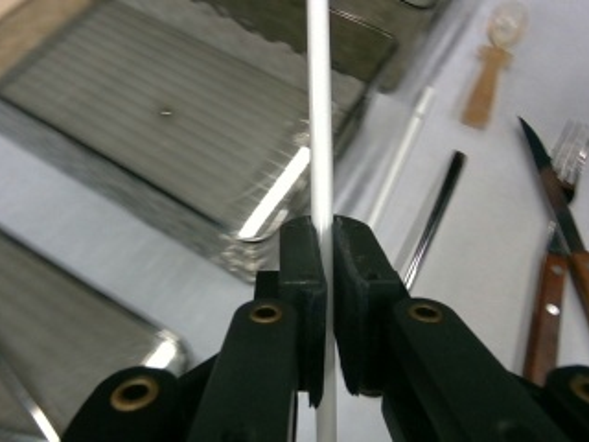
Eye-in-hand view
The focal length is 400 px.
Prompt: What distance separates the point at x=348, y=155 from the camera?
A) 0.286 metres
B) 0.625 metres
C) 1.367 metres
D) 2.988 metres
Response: A)

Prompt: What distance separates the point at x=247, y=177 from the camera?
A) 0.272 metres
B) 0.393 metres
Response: A)

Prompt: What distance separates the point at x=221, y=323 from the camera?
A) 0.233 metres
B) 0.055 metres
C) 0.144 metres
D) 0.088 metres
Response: A)

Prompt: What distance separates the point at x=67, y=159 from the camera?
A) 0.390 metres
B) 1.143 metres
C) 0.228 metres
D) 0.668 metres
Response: C)

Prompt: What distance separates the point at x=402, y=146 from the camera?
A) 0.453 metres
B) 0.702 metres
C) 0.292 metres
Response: C)

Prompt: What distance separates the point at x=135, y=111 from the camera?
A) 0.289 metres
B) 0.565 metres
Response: A)

